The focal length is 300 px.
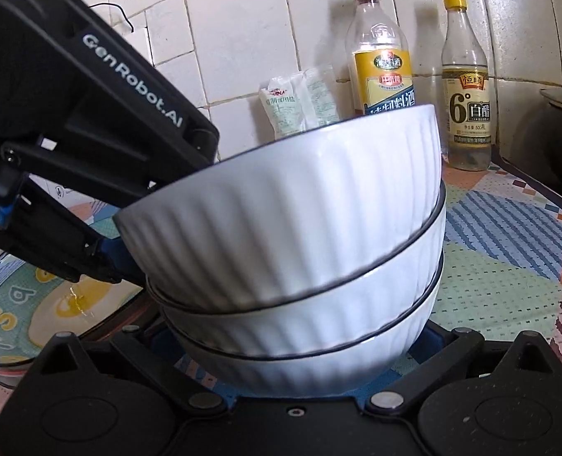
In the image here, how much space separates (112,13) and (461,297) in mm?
606

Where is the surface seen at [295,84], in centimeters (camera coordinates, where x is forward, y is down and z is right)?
(38.1, -19.4, 1.8)

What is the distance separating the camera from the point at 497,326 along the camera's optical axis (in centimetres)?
12.4

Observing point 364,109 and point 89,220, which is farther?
point 89,220

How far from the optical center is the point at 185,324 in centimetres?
7.3

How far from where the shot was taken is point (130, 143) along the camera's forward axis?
66 millimetres

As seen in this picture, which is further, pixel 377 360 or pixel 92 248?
pixel 92 248

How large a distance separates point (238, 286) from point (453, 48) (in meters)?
0.403

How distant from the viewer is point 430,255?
7.0 centimetres

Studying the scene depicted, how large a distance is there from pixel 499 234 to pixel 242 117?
0.369 m

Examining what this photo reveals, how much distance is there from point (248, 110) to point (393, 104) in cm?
20.8

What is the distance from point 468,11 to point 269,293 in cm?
49.4

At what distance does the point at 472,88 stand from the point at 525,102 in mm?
162

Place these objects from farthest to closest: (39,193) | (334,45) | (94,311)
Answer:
(334,45) > (94,311) > (39,193)

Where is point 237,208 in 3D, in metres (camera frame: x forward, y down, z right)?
(0.053, -0.003, -0.008)

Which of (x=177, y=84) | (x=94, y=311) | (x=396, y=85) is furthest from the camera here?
(x=177, y=84)

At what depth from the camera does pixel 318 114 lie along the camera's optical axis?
37.4cm

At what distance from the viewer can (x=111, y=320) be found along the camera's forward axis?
15.0cm

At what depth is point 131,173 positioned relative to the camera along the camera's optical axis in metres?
0.072

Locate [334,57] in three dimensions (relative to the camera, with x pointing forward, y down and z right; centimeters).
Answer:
(37.6, -23.8, 7.1)

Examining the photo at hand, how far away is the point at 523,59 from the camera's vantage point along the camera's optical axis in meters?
0.310

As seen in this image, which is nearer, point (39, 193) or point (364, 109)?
point (39, 193)

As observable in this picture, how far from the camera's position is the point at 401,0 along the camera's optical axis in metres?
0.317
